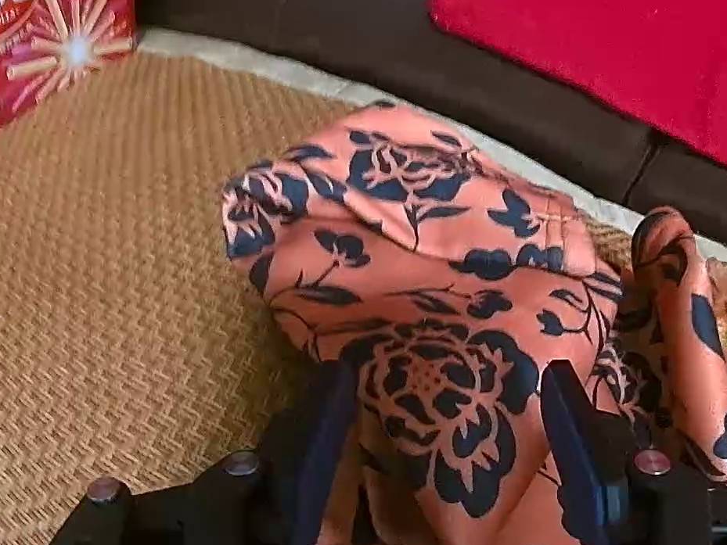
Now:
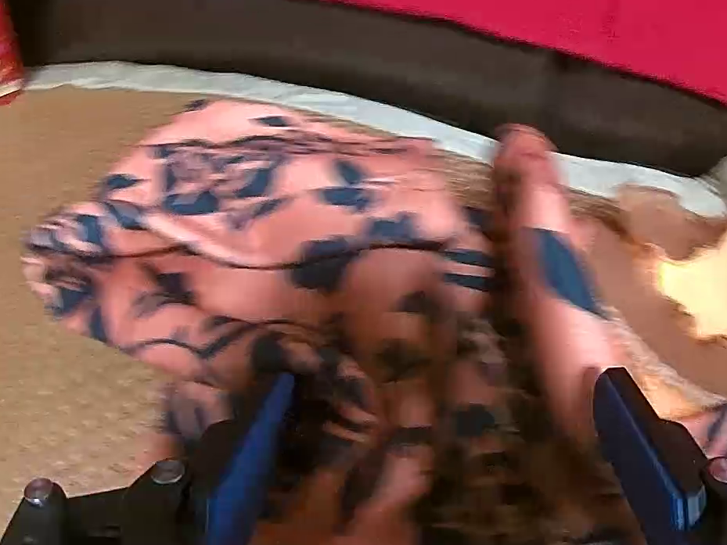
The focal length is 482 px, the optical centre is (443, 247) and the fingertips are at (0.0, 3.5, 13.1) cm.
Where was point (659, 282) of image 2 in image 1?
out of view
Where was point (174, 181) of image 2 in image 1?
[369, 167]
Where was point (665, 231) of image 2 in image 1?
out of view
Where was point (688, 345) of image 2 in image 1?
out of view
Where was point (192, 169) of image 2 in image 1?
[385, 161]
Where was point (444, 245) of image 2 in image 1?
[584, 280]
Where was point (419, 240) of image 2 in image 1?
[567, 271]
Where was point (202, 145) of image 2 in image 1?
[388, 141]
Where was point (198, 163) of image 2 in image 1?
[389, 157]
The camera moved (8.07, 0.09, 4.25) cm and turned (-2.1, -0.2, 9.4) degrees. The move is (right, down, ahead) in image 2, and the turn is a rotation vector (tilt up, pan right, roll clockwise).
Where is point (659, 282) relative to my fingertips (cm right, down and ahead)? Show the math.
Same point in image 1: out of view, so can't triangulate
Depth by eye ≈ 22.0 cm
Right of the camera ≈ 10.7 cm
Down from the camera ≈ 1.7 cm
From the fingertips = (right, down, depth) − fingertips = (10.7, 1.7, 22.0) − (0.0, 3.5, 13.1) = (10.7, -1.8, 8.9) cm
Would the fingertips close on that exact spot? no
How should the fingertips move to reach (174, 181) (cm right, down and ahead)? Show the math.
Same point in image 1: (369, 167)
Lens distortion: too large to triangulate
Depth by eye ≈ 19.1 cm
Right of the camera ≈ -12.1 cm
Down from the camera ≈ -3.0 cm
From the fingertips = (right, down, depth) − fingertips = (-12.1, -3.0, 19.1) − (0.0, 3.5, 13.1) = (-12.1, -6.5, 6.0) cm
Would the fingertips close on that exact spot? no
